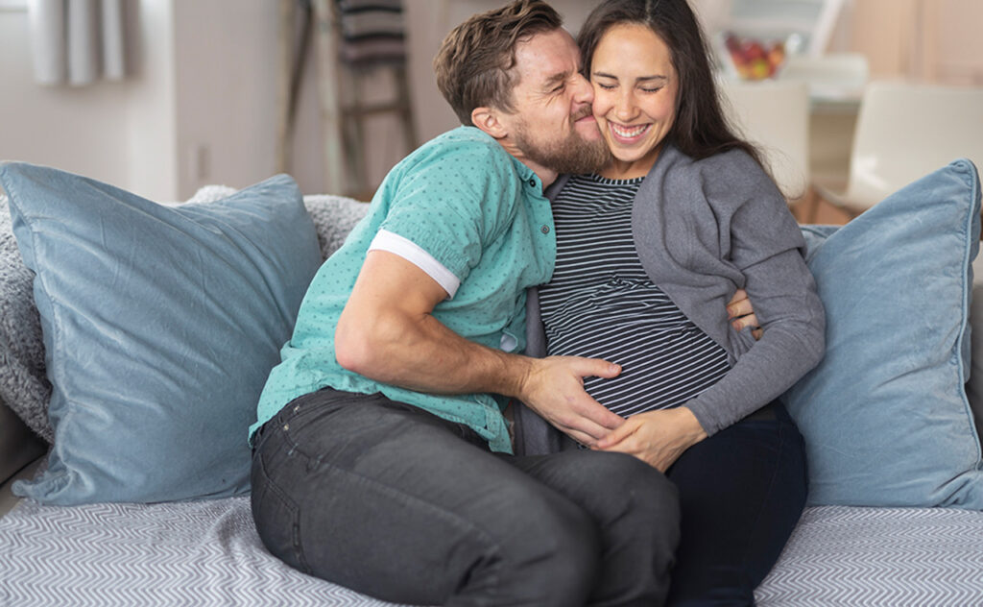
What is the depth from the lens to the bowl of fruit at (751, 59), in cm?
412.9
